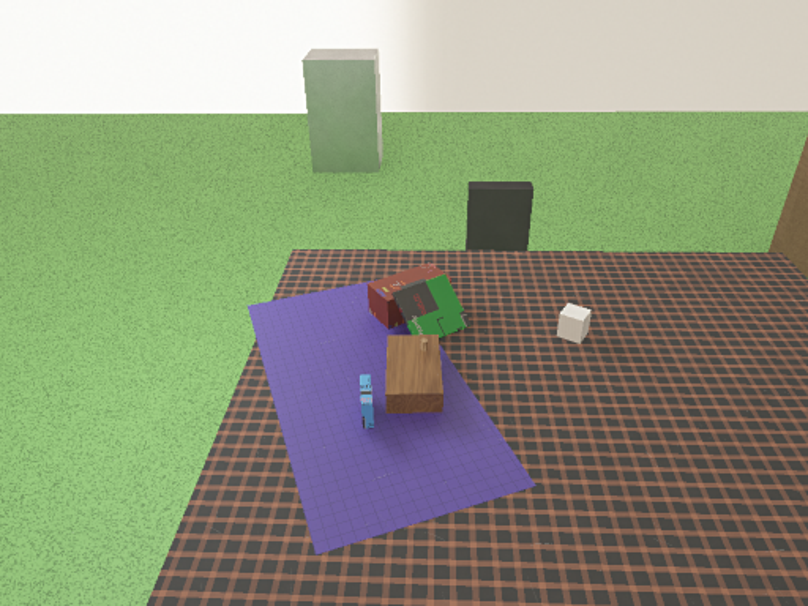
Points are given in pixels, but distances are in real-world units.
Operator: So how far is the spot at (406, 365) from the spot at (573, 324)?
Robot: 24.7cm
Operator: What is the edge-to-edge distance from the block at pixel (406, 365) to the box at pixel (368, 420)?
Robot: 1.6cm
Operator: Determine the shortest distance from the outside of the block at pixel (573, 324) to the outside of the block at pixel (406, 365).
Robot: 17.3cm
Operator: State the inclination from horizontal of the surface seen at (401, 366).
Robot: 0°
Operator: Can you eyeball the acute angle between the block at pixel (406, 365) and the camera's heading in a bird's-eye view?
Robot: 1°
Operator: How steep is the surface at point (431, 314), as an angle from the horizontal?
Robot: 39°
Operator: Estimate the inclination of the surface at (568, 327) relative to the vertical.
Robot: 0°
